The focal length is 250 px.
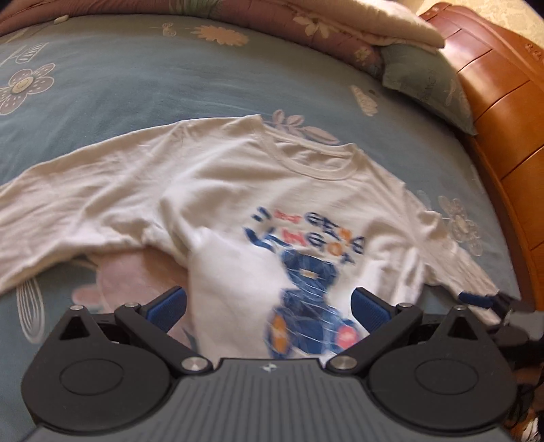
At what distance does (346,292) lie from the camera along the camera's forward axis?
0.256 metres

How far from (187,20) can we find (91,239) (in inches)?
26.29

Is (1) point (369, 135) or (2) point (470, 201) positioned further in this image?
(2) point (470, 201)

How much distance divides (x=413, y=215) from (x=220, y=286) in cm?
33.4

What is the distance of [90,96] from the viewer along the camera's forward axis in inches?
10.63

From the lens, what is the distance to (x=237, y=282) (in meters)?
0.195

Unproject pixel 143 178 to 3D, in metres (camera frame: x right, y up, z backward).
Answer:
(-0.134, 0.054, -0.244)

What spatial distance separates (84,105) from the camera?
0.259 m

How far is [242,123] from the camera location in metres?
0.322

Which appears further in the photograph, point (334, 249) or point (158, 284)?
point (334, 249)

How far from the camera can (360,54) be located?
0.625m

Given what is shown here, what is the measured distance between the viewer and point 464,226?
0.440 meters

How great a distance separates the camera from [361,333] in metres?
0.205

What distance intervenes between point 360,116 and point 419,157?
17.1 cm

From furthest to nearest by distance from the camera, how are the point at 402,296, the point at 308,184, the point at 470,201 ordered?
the point at 470,201 > the point at 308,184 > the point at 402,296

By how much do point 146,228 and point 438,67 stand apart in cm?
93.6

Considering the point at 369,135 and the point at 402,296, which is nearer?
the point at 402,296

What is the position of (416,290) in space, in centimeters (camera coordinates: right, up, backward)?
(18.8, -7.9, -27.9)

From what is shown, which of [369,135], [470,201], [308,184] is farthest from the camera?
[470,201]

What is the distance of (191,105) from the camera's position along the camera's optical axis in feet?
1.062

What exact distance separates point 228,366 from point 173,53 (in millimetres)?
528

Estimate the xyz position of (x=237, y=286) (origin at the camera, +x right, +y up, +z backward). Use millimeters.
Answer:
(-25, -44, -193)

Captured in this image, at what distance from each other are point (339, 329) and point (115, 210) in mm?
244
